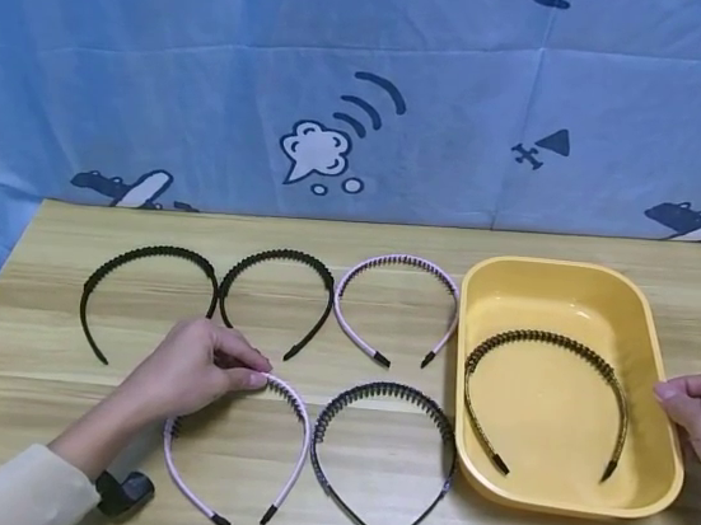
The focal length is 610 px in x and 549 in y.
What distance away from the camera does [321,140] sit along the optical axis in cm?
60.7

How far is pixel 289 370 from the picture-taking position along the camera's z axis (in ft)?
1.873

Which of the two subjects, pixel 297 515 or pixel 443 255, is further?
pixel 443 255

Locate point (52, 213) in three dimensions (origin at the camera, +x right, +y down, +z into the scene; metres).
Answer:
(-0.359, -0.066, 0.720)

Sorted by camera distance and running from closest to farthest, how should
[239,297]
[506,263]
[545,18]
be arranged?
[545,18], [506,263], [239,297]

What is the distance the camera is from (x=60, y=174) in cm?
67.7

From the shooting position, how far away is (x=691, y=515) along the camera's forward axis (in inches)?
19.46

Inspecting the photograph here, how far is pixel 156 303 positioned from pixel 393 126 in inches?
12.34

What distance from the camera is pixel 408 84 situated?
54.9 cm

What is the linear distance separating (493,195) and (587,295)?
0.147 m

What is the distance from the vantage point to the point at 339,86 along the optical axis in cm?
55.6

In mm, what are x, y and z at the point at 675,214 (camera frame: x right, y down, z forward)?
(337, -56, 639)

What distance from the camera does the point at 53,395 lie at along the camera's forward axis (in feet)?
1.875

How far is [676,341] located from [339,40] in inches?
17.44

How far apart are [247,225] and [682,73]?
0.458 meters

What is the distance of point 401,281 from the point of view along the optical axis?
2.095 feet

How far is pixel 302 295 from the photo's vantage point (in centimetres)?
63.1

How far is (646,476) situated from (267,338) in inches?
13.76

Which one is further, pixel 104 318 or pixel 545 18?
pixel 104 318

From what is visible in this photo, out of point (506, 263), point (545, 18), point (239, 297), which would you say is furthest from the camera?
point (239, 297)

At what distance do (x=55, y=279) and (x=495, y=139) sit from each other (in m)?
0.484

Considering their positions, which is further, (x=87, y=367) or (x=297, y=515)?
(x=87, y=367)

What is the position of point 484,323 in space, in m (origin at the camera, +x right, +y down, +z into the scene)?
(0.128, 0.064, 0.589)
